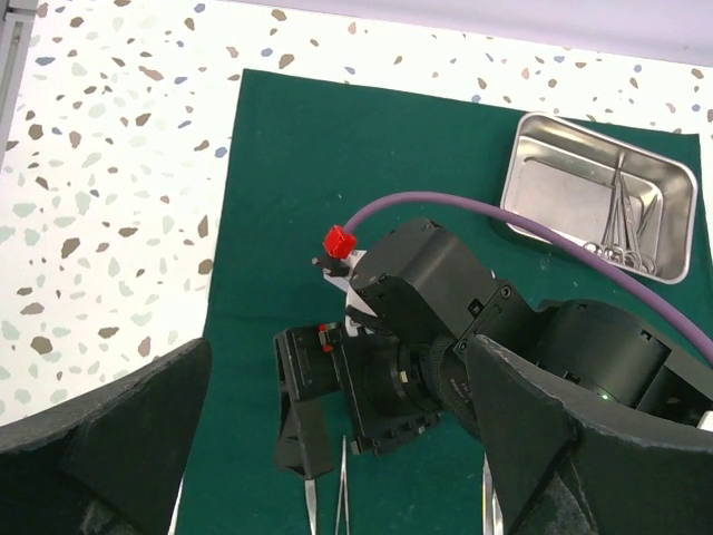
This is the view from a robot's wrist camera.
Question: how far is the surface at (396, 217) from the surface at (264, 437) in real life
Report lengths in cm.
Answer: approximately 27.7 cm

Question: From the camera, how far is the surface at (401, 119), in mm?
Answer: approximately 538 mm

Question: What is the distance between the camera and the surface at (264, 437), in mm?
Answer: approximately 434 mm

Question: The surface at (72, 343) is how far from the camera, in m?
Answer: approximately 0.429 m

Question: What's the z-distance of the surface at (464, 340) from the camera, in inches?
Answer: approximately 8.7 in

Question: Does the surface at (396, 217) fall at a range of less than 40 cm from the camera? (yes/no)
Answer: no

